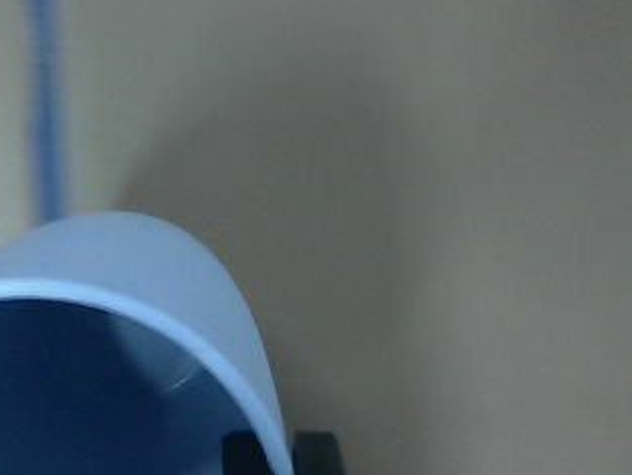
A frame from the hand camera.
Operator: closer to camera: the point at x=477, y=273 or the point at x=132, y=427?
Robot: point at x=132, y=427
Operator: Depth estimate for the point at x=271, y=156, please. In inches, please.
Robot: 11.3
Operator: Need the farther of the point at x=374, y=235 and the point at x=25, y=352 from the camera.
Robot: point at x=374, y=235
